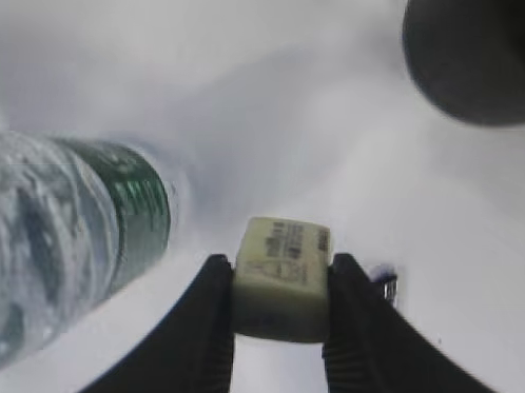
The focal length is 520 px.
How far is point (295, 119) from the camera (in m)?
0.229
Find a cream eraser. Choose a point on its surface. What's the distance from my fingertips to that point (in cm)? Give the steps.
Where the fingertips would meet: at (276, 269), depth ≈ 12.1 cm
Cream eraser: at (283, 275), depth ≈ 10.7 cm
Ahead = object depth - fingertip depth = 10.7 - 12.1 = -1.4 cm
Right of the fingertips ≈ 0.2 cm
Down from the fingertips ≈ -0.2 cm
Distance = sqrt(ahead^2 + right^2 + down^2) = sqrt((-1.4)^2 + 0.2^2 + (-0.2)^2) = 1.4 cm
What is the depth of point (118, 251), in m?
0.150
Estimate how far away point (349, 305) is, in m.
0.093
